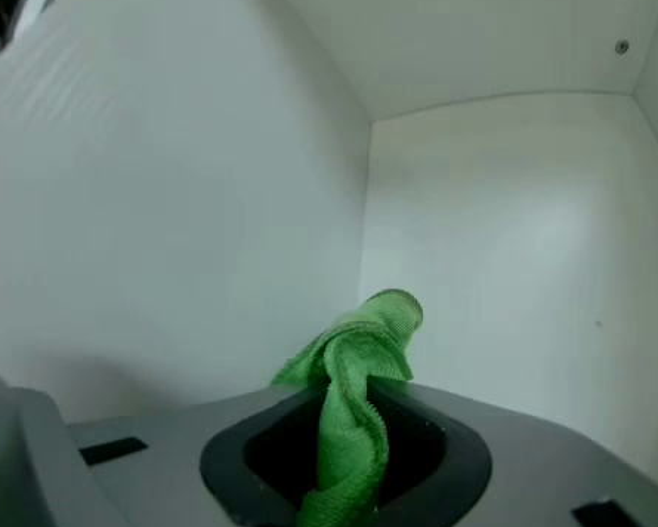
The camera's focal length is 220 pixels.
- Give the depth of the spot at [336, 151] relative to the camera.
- About 18.8 centimetres
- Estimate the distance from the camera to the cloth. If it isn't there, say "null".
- About 10.2 centimetres
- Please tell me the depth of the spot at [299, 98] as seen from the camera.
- About 15.0 centimetres
